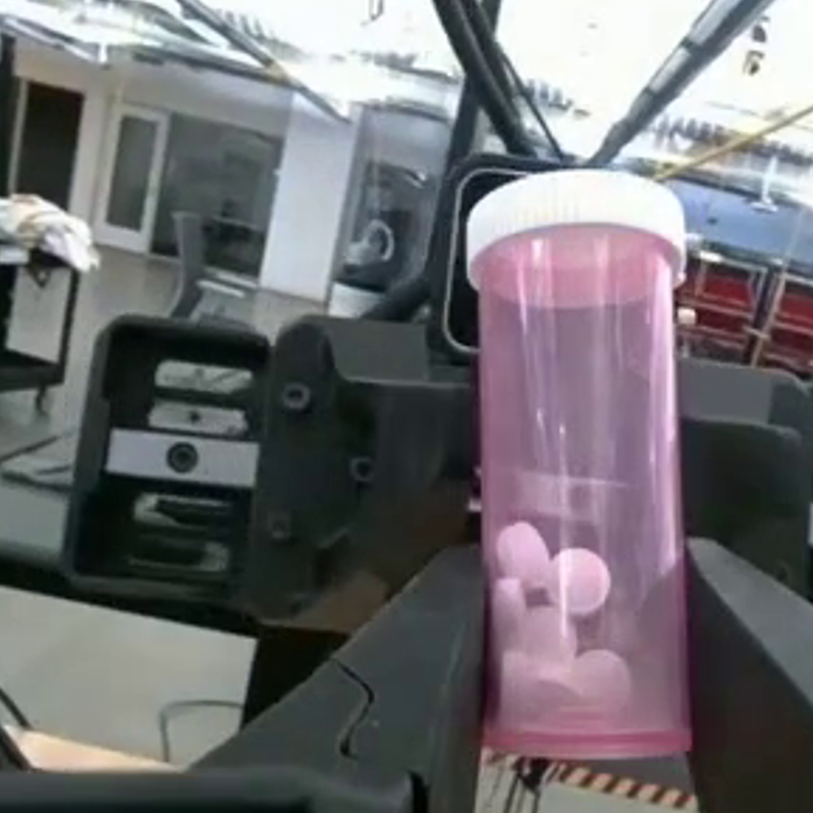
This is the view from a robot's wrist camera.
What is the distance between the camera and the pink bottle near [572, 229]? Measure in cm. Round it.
10 centimeters
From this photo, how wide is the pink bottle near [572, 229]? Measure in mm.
21 millimeters
